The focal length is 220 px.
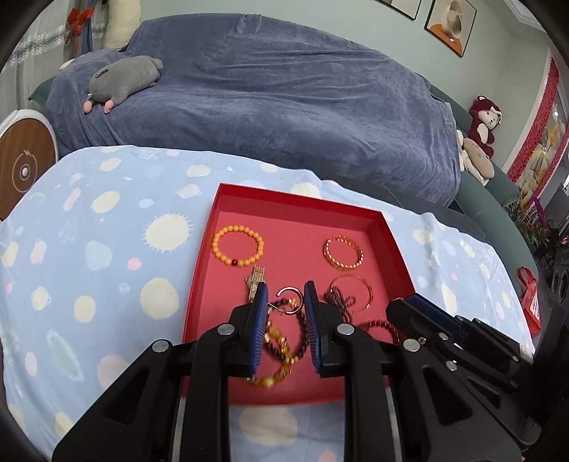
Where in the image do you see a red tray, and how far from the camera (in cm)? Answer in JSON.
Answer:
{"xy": [199, 277], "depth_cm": 19.2}

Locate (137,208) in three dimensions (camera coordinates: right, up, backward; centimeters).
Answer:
(-21.3, 3.2, -26.3)

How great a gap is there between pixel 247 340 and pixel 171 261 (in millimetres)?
191

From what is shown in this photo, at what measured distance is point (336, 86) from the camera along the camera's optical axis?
3.181 ft

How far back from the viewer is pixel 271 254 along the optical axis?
0.269m

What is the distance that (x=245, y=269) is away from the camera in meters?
0.245

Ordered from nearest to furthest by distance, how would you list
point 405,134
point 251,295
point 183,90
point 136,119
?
point 251,295 → point 136,119 → point 183,90 → point 405,134

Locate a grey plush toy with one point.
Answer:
(121, 76)

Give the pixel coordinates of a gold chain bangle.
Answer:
(344, 251)

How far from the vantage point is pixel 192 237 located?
25.7 centimetres

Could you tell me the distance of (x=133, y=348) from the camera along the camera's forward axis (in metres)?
0.149

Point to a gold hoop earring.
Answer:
(289, 289)

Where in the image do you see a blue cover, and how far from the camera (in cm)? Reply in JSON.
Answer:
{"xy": [285, 100], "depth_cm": 91.4}

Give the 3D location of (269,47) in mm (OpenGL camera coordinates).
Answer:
(-81, 985, -866)

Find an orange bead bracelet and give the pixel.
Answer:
[237,246]

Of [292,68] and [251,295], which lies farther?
[292,68]

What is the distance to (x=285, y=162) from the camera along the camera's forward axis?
81.8 cm

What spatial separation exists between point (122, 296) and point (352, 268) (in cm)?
28.3

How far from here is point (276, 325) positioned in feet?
0.687

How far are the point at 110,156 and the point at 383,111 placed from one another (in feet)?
4.191

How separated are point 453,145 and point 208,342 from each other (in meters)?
1.597

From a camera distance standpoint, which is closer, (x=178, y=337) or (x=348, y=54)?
(x=178, y=337)

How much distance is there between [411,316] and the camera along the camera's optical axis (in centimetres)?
11.6
